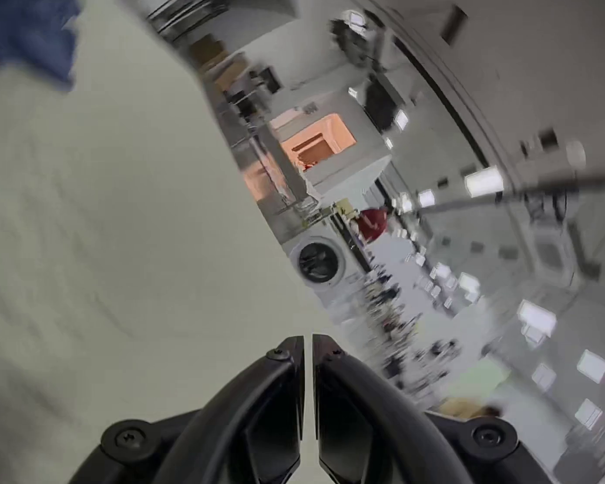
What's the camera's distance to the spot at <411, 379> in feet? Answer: Looks like 14.0 feet.
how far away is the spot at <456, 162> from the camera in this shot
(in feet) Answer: Close to 22.7 feet.
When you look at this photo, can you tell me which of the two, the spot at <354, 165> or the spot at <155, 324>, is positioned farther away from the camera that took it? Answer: The spot at <354, 165> is the more distant one.
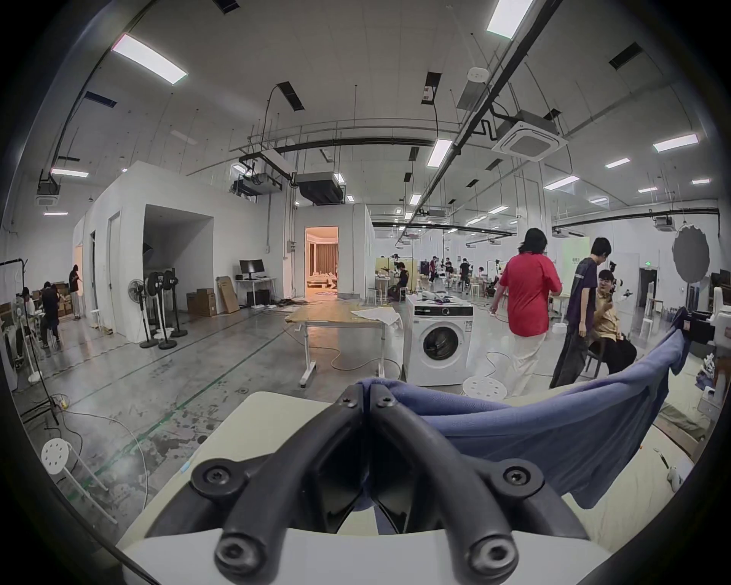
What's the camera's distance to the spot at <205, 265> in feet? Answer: Looks like 13.9 feet.
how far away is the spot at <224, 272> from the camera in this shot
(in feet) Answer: Close to 15.3 feet.
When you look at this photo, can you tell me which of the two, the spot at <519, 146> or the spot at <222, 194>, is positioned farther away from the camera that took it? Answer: The spot at <222, 194> is the more distant one.
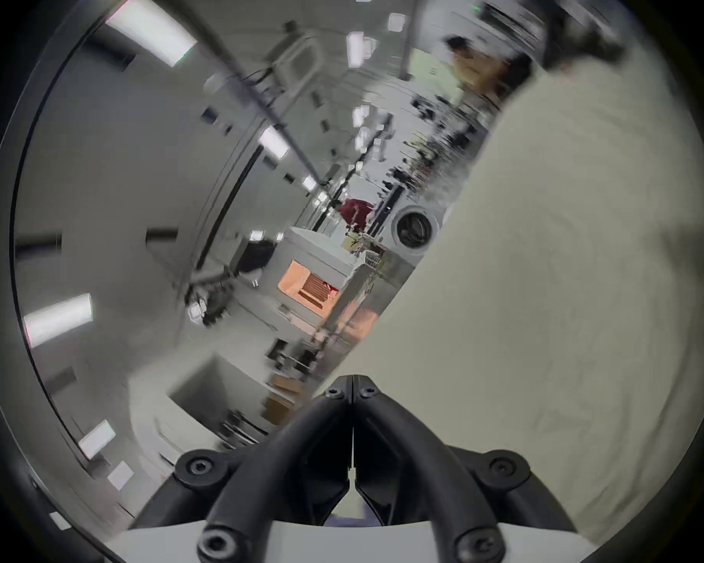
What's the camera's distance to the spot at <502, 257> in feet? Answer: Looks like 1.3 feet.
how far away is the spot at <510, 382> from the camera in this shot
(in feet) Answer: Close to 0.7 feet.
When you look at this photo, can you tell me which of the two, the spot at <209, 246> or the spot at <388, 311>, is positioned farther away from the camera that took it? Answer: The spot at <209, 246> is the more distant one.
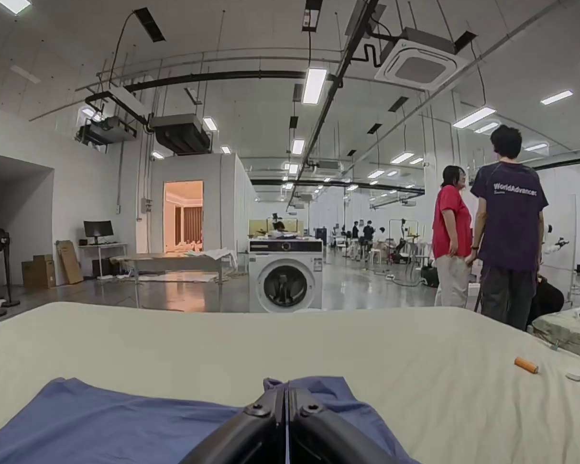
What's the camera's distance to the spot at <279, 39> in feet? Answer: Looks like 16.9 feet.
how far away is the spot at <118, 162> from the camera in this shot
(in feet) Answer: Close to 19.7 feet.
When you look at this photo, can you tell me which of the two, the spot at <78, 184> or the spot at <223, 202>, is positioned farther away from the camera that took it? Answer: The spot at <223, 202> is the more distant one.
